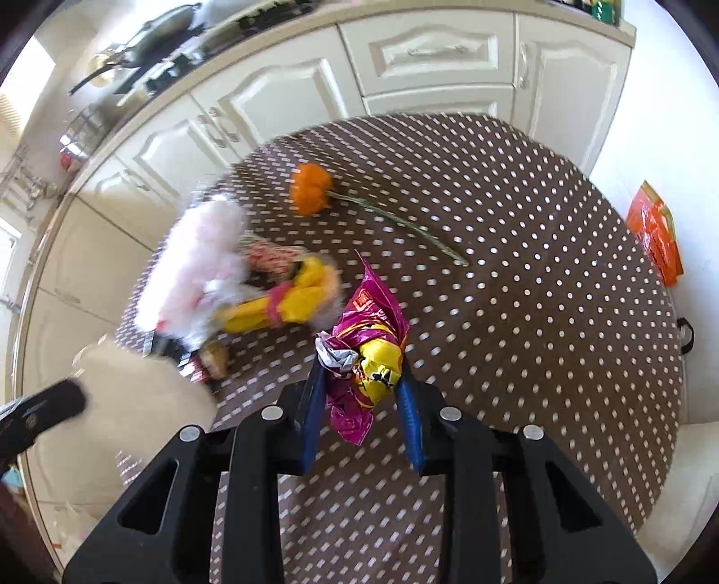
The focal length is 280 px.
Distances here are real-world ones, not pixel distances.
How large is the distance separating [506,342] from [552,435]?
0.07 meters

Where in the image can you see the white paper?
(144, 395)

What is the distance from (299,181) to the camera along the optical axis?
0.625 feet

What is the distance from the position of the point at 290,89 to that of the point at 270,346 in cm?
65.2

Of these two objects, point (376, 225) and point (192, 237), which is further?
point (376, 225)

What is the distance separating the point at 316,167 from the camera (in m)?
0.20

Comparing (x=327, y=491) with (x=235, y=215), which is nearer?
(x=327, y=491)

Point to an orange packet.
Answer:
(656, 234)

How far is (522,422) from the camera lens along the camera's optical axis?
12.6 centimetres

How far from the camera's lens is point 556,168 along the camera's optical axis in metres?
0.17

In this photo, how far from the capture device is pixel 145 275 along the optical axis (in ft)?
0.87

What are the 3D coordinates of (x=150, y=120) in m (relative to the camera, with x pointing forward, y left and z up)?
(0.509, 0.604, 0.498)

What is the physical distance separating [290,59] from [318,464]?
723mm

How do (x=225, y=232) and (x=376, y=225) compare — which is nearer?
(x=225, y=232)

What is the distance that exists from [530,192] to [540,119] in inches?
28.28

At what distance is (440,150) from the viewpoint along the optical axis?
0.21 meters

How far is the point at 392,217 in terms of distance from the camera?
188mm

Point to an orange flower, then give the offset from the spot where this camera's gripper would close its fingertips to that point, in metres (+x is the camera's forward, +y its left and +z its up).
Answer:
(310, 189), offset (0.065, 0.037, 0.113)

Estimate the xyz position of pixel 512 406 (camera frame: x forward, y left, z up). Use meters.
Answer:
(0.132, -0.089, -0.066)

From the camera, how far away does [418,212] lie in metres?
0.19
